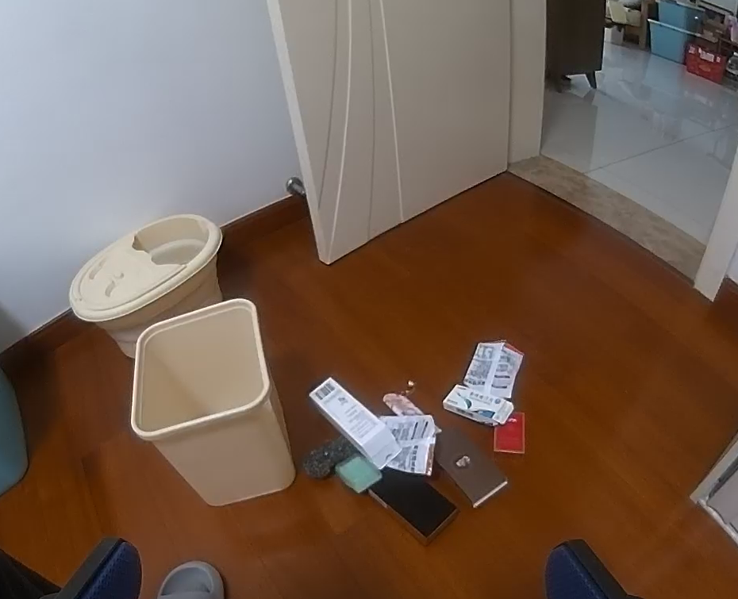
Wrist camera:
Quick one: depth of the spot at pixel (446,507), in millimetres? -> 672mm
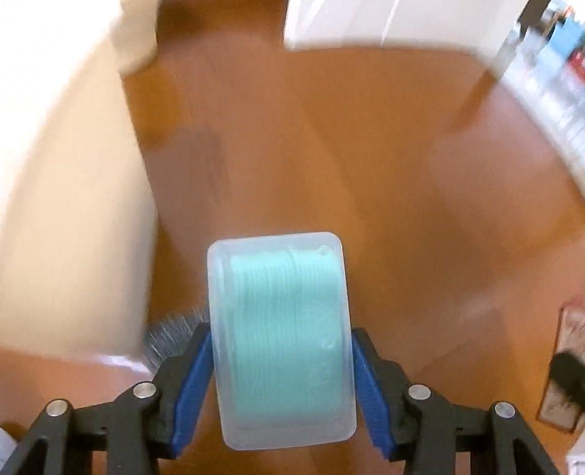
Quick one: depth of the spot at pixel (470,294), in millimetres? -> 381mm
